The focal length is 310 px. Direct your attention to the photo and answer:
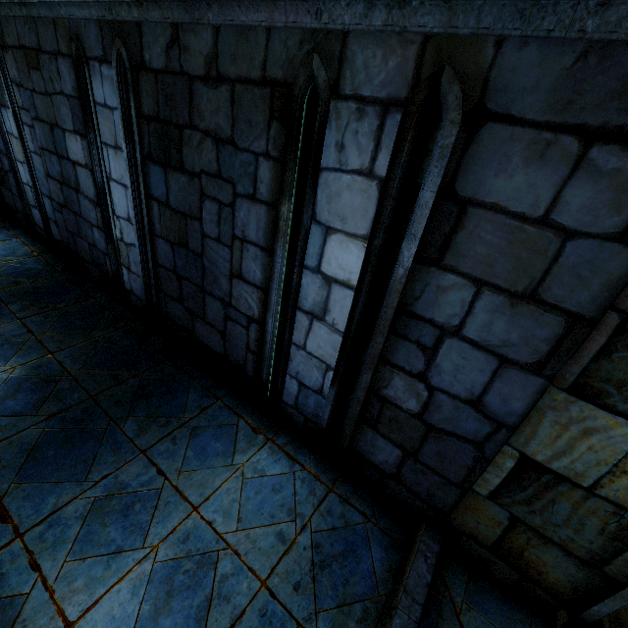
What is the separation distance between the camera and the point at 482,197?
1.98 meters

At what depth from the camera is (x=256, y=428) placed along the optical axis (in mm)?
3926

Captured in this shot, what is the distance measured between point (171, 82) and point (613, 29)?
348 cm

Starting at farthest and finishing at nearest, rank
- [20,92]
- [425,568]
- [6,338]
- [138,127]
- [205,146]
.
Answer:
1. [20,92]
2. [6,338]
3. [138,127]
4. [205,146]
5. [425,568]

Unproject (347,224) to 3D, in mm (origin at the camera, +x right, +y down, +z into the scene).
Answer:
(279, -739, 2584)

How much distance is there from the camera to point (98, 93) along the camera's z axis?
3975 mm

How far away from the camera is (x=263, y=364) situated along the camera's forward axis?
3898 millimetres

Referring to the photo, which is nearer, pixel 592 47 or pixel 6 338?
pixel 592 47

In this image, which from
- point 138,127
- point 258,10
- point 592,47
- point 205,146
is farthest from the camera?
point 138,127

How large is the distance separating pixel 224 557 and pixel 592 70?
13.6ft

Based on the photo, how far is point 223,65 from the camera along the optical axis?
275cm

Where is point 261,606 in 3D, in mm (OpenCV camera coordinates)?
(-422, 2354, 2523)

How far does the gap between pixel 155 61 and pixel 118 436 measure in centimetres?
401

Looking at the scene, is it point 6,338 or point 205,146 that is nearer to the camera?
point 205,146

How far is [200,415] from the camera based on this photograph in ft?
13.0

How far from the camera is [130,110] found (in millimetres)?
3838

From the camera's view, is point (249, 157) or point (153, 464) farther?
point (153, 464)

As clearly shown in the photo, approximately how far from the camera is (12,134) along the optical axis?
20.0 feet

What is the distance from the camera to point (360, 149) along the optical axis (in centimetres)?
231

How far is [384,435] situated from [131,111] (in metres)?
4.61

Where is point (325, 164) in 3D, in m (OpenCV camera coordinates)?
(0.09, -1.20, 2.51)

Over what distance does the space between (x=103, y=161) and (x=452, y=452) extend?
5636mm

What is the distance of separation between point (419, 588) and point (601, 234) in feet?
9.88
